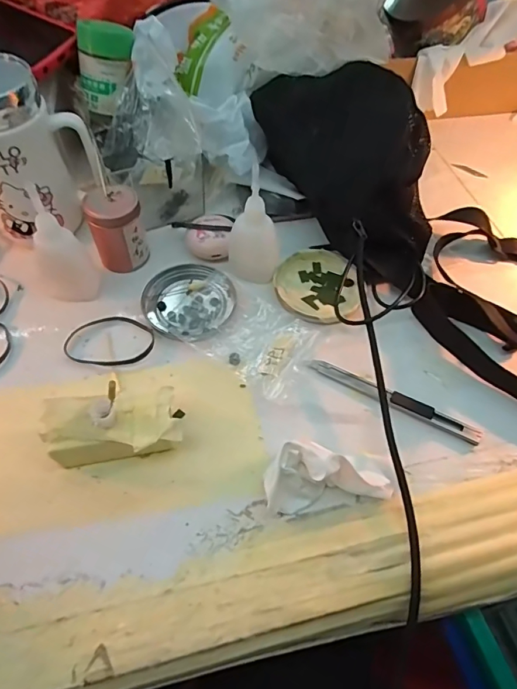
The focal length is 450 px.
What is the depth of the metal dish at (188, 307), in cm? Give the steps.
Edge pixels: (140, 302), (236, 302)
Real span ≈ 8.3 cm
Span in pixels = 236 − 140 = 96 px
Depth = focal length × real span ÷ span in pixels = 450 × 8.3 ÷ 96 = 38.9 cm
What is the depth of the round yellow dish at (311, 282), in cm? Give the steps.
Edge pixels: (274, 286), (357, 286)
Real span ≈ 7.5 cm
Span in pixels = 357 − 274 = 83 px
Depth = focal length × real span ÷ span in pixels = 450 × 7.5 ÷ 83 = 40.7 cm
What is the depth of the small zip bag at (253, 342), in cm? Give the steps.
Edge pixels: (192, 340), (280, 398)
Real span ≈ 8.7 cm
Span in pixels = √((280 − 192)² + (398 − 340)²) = 105 px
Depth = focal length × real span ÷ span in pixels = 450 × 8.7 ÷ 105 = 37.3 cm
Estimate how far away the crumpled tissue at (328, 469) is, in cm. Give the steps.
Edge pixels: (263, 486), (386, 465)
Real span ≈ 8.2 cm
Span in pixels = √((386 − 263)² + (486 − 465)²) = 125 px
Depth = focal length × real span ÷ span in pixels = 450 × 8.2 ÷ 125 = 29.5 cm
